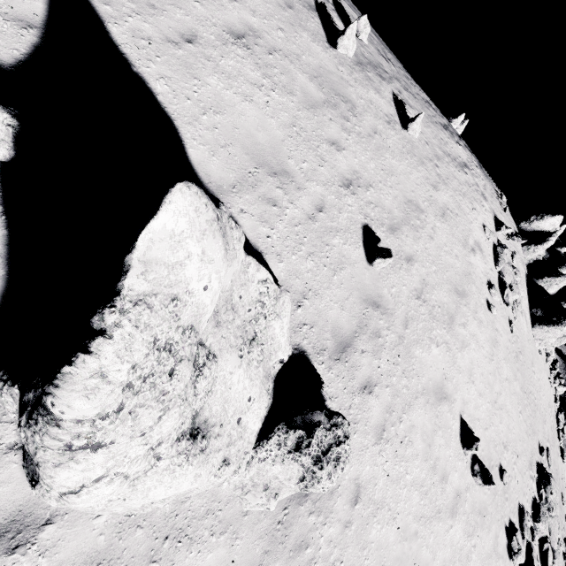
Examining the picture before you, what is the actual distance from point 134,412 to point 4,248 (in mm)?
2719

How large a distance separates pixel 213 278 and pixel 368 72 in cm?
1105

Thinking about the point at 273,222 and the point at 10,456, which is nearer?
the point at 10,456

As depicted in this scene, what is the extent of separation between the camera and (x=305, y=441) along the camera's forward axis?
172 inches

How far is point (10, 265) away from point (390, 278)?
772cm

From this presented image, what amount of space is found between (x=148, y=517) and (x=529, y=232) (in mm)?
27795

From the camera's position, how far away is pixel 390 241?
8.26 meters

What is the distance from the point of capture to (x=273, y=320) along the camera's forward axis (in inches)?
183

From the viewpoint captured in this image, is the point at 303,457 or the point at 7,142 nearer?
the point at 7,142

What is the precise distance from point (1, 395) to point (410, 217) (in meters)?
10.1

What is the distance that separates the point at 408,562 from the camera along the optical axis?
20.2ft

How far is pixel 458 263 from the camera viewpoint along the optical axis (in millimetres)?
11281

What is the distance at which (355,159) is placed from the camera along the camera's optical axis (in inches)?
312

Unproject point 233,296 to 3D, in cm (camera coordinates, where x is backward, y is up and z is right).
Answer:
(-390, -19, -68)

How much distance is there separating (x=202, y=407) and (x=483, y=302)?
44.3ft

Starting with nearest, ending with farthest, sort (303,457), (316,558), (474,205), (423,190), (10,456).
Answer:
(10,456) → (303,457) → (316,558) → (423,190) → (474,205)

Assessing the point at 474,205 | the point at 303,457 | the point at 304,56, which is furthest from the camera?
the point at 474,205

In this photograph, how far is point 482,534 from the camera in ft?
28.4

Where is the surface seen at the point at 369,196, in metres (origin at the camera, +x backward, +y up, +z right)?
(-7.98, 2.43, 2.43)

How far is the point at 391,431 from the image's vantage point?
21.9ft

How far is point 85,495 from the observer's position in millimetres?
2018

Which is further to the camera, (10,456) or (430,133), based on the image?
(430,133)

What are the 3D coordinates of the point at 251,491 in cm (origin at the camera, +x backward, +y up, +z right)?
(-419, -308, -46)
